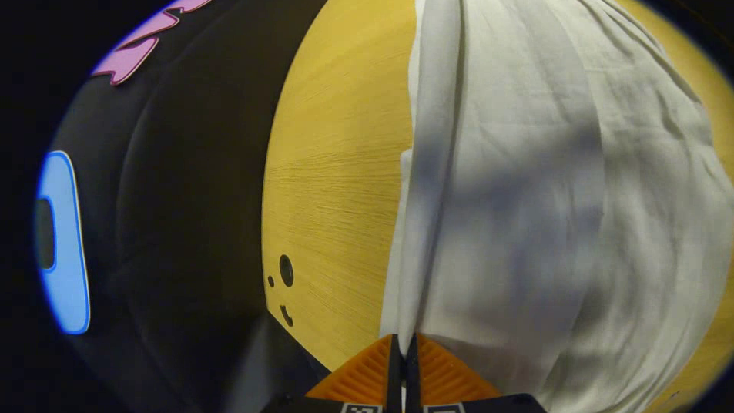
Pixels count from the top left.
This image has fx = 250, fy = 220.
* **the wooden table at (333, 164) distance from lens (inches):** 10.8
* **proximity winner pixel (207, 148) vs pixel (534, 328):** pixel (534, 328)
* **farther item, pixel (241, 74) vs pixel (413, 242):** pixel (241, 74)
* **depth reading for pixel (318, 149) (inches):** 11.9
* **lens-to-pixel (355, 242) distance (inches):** 9.3
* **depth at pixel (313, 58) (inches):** 14.4
